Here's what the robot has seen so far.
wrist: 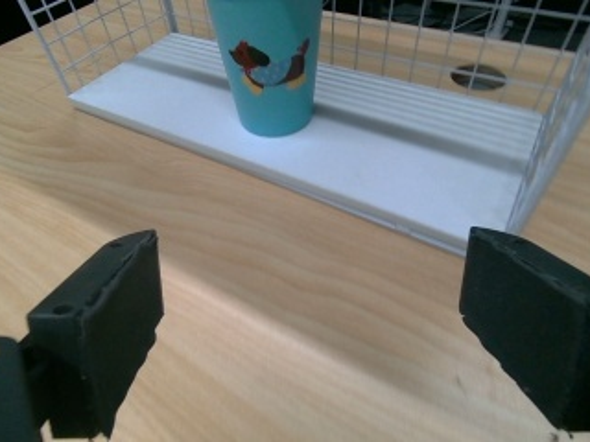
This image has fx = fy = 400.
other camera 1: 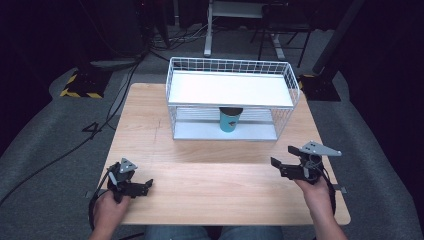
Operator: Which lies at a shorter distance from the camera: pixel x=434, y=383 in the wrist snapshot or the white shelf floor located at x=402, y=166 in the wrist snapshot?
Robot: pixel x=434, y=383 in the wrist snapshot
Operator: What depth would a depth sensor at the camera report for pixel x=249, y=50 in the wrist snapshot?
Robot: 10.6 inches
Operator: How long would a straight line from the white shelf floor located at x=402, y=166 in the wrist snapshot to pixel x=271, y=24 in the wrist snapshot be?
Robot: 5.3 inches
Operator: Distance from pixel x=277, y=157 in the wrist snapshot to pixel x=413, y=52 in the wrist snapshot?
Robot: 8.7 inches
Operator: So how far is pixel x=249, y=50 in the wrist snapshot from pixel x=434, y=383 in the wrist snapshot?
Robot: 9.1 inches
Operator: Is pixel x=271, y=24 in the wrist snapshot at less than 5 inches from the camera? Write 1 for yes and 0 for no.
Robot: 0
